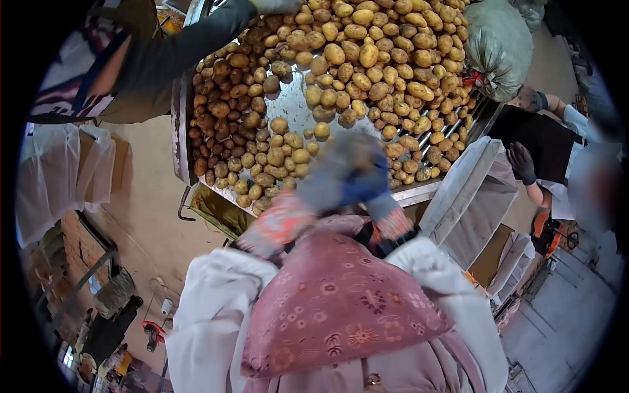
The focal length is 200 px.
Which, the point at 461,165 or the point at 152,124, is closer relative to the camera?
the point at 461,165

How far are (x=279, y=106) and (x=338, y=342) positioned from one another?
1.662 feet

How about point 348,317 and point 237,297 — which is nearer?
point 348,317

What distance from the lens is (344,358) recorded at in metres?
0.14

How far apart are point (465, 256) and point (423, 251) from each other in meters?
0.52

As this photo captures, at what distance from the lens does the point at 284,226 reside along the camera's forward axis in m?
0.32

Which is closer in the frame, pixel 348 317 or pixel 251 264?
pixel 348 317

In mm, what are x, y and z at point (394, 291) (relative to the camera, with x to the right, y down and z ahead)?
(83, 97, 210)

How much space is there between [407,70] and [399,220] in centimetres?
37.2

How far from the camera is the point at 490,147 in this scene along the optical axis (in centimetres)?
47.3

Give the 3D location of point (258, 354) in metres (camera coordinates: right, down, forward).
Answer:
(-0.064, 0.144, 0.151)

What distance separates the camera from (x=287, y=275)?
247 mm

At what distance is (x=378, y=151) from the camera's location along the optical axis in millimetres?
364

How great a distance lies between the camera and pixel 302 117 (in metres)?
0.48

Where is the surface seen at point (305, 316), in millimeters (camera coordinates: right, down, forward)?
(-18, 110, 183)

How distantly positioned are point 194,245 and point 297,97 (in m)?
1.39

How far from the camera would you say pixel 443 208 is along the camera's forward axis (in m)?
0.55

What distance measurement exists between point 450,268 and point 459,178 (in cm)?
36.3

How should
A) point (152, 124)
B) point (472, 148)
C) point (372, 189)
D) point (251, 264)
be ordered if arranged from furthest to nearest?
1. point (152, 124)
2. point (472, 148)
3. point (372, 189)
4. point (251, 264)

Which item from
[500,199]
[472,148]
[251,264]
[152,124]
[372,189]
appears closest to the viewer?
[251,264]

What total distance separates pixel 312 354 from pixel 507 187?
0.94 m

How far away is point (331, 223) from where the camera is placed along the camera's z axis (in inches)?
18.42

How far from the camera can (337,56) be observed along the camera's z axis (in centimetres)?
37.1
